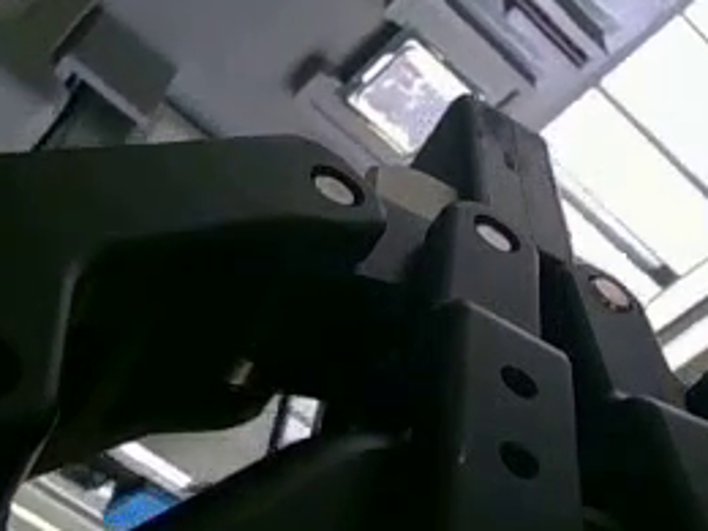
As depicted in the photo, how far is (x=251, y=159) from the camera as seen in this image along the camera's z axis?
109mm

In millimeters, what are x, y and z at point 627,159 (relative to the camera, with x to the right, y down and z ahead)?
(102, -40, 393)

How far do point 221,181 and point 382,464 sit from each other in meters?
0.03

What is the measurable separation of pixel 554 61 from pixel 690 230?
3.83 inches

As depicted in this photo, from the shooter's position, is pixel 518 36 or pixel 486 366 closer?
pixel 486 366

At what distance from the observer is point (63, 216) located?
9.0cm

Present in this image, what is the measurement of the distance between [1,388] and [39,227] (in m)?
0.02

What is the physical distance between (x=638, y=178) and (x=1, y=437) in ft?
1.16

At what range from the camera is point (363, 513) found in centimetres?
8.2

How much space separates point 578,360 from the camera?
112mm

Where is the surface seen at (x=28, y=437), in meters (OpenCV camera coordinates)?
(-0.021, 0.011, 0.072)

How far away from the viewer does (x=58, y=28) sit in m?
0.26

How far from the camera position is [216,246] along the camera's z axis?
0.10 metres

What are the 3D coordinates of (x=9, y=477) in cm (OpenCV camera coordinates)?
(-2.2, 1.4, 7.4)

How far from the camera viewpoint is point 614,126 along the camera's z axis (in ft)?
1.27

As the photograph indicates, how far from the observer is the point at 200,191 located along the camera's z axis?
3.96 inches

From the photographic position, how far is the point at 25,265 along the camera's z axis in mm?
83

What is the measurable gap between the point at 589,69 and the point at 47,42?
0.19 meters

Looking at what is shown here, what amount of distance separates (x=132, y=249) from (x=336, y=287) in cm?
2.5
